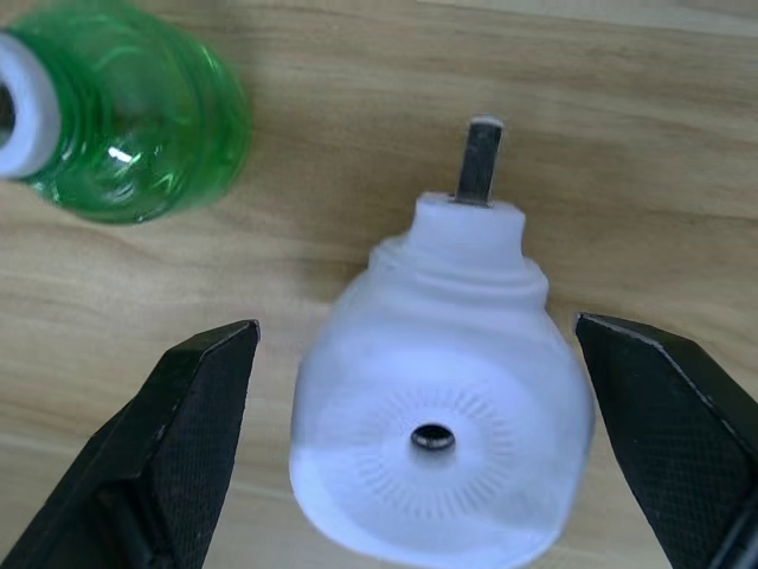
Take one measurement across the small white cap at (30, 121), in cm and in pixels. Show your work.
True size ≈ 1.7 cm
Edges: (30, 50), (30, 174)
Size in pixels = 174 - 50 = 124 px
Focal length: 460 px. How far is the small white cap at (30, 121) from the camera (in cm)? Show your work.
Depth = focal length · true size / size in pixels = 460 · 1.7 / 124 = 6.3 cm
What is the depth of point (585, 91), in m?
0.096
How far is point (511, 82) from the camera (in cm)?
9.7
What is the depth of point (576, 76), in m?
0.096
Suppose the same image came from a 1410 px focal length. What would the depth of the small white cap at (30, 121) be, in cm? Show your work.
Depth = focal length · true size / size in pixels = 1410 · 1.7 / 124 = 19.3 cm
